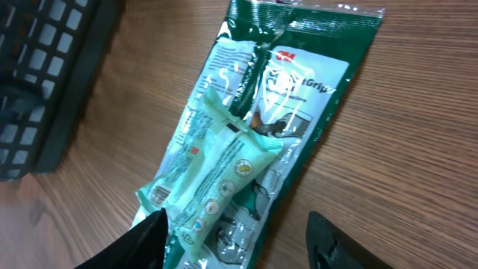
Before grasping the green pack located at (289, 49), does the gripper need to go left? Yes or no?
No.
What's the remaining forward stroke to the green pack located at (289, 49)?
About 134 millimeters.
